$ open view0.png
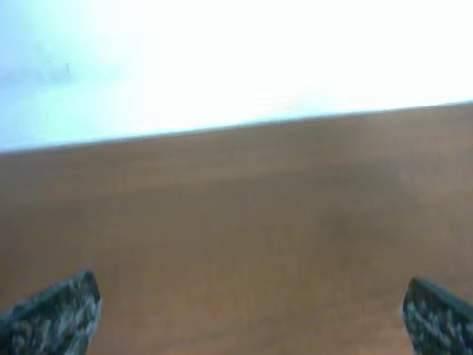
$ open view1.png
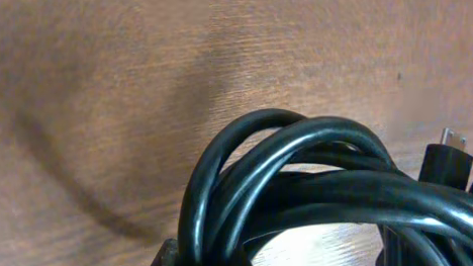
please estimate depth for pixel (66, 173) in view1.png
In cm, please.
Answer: 15.3cm.
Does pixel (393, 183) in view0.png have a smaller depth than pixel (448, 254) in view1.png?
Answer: No.
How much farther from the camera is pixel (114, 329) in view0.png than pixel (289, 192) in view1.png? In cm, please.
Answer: 23.9cm.
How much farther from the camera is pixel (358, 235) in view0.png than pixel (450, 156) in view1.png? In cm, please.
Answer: 28.0cm.
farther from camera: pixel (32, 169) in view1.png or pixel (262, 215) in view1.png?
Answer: Pixel (32, 169) in view1.png.
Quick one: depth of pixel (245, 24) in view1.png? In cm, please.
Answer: 18.9cm.
